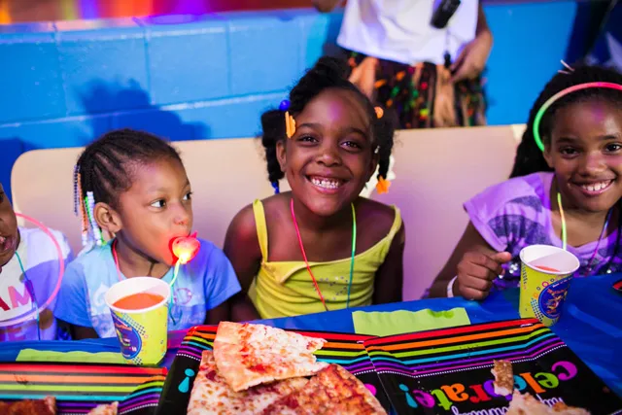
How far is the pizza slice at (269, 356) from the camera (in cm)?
94.5
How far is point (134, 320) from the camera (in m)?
0.939
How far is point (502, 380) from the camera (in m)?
0.919
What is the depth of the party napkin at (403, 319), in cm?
114.1
